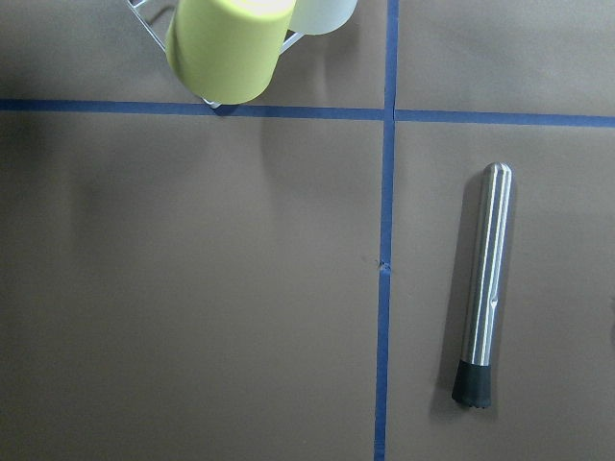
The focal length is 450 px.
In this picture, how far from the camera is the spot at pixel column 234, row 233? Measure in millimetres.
390 millimetres
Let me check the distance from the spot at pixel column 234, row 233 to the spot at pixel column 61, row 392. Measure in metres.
0.206 metres
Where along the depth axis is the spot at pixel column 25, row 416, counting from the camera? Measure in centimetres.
39.0 centimetres
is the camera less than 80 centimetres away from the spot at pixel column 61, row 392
yes
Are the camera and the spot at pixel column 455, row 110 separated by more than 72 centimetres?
no
